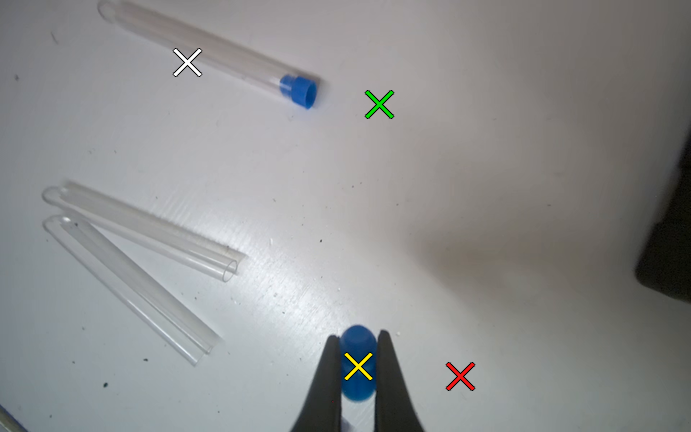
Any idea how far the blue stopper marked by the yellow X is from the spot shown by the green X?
My estimate is 14.5 centimetres.
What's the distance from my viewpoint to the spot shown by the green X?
Depth: 16.5 centimetres.
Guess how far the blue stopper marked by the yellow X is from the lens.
Estimated at 8.4 centimetres.
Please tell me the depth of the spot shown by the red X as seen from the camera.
I'd say 16.8 centimetres.
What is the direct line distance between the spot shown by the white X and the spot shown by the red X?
Around 28.4 centimetres.
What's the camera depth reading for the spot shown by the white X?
Looks like 17.4 centimetres.
